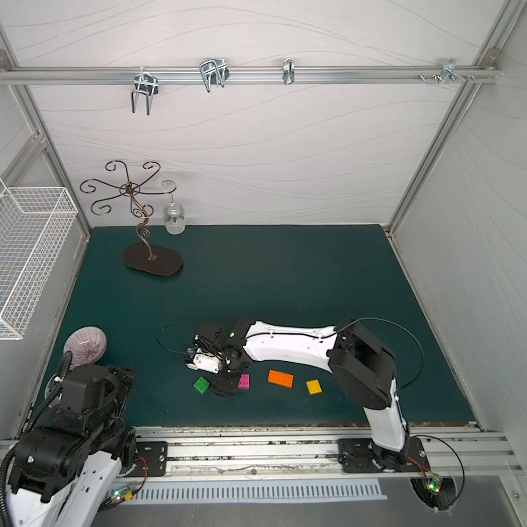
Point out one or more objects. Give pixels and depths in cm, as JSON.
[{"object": "orange lego brick", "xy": [285, 380], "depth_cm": 86.4}, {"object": "brown metal cup stand", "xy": [158, 259], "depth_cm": 112.2}, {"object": "yellow lego brick", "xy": [314, 386], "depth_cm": 85.5}, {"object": "white vent strip", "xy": [194, 490], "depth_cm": 71.3}, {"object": "aluminium base rail", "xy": [310, 453], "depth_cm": 76.4}, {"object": "aluminium top rail", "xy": [6, 74], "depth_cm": 78.3}]
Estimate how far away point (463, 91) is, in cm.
86.8
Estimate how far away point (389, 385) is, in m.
0.513
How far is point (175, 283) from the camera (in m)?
1.090
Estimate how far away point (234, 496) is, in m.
0.709
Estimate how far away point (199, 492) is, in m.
0.712
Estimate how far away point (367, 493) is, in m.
0.712
